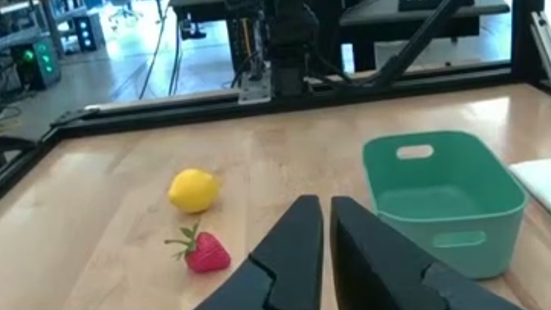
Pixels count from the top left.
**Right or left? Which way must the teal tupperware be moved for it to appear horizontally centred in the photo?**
Left.

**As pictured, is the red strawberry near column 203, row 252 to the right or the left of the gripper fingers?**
Left.

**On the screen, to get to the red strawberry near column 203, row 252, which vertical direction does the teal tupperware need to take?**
Down.

